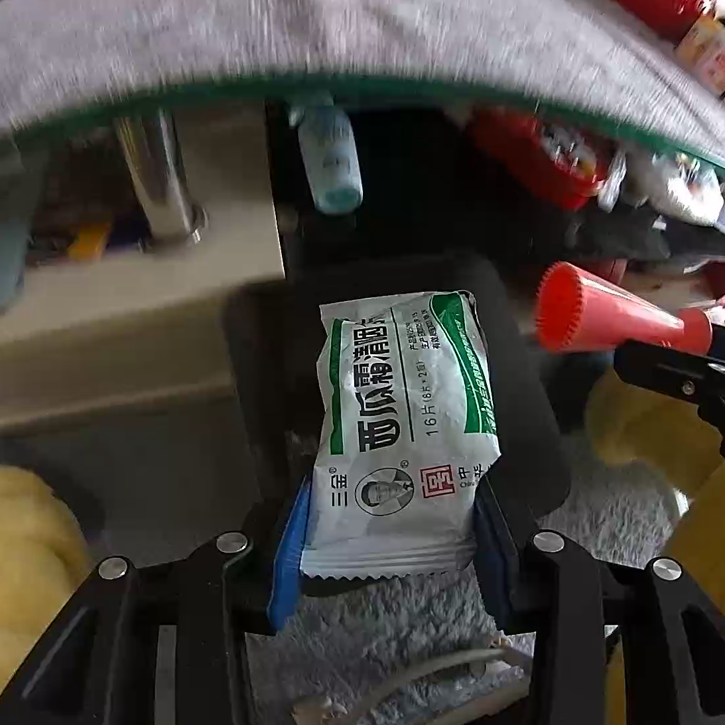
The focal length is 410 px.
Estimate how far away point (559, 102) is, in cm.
14.2
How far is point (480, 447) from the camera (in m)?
0.11
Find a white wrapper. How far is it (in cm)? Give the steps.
Position in the image: (410, 431)
Endpoints: (322, 428), (497, 442)
Size in the image = sqrt((497 - 322)^2 + (442 - 428)^2) = 176 px
True size ≈ 5.0 cm
Depth = focal length * true size / size in the image = 410 * 5.0 / 176 = 11.6 cm
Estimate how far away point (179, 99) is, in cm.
10.1
